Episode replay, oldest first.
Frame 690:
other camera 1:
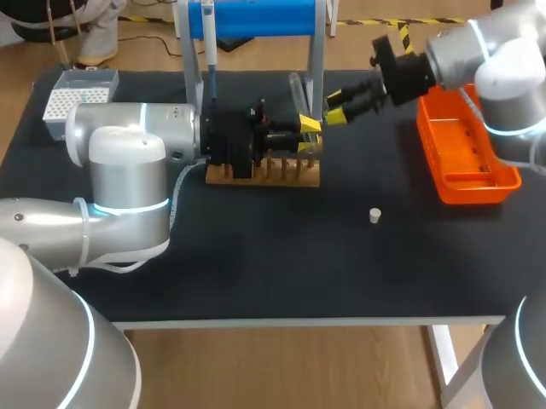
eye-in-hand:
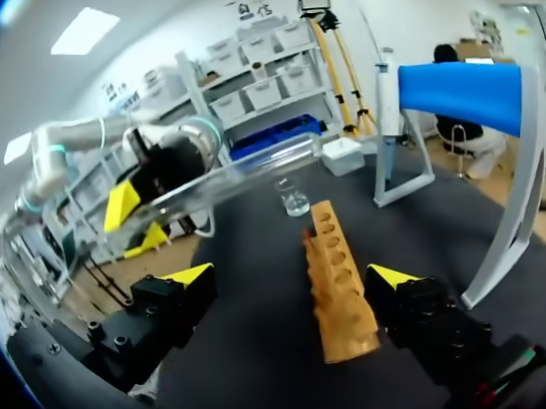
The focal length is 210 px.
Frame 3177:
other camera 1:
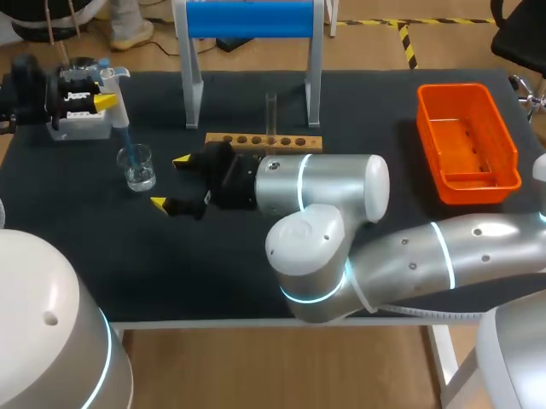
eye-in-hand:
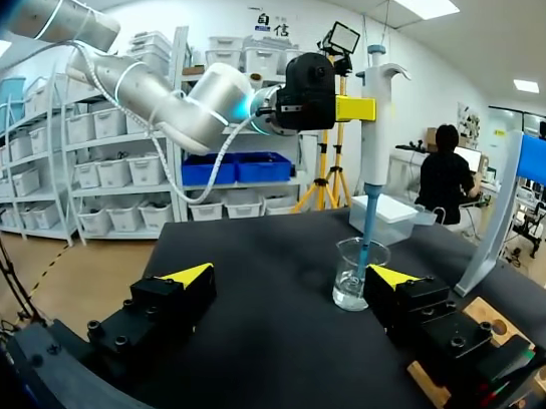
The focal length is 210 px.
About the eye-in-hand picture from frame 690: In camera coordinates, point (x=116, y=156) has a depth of 184.5 cm.
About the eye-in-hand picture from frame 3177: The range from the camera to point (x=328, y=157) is 225.2 cm.
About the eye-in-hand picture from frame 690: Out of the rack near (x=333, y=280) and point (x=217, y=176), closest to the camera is point (x=217, y=176).
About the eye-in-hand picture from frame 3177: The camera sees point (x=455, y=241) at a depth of 35.7 cm.
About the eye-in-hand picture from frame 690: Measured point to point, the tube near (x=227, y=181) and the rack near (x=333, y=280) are 16.3 cm apart.
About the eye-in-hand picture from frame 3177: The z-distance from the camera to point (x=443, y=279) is 26.0 cm.
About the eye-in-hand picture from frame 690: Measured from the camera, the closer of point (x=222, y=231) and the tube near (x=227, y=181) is the tube near (x=227, y=181).
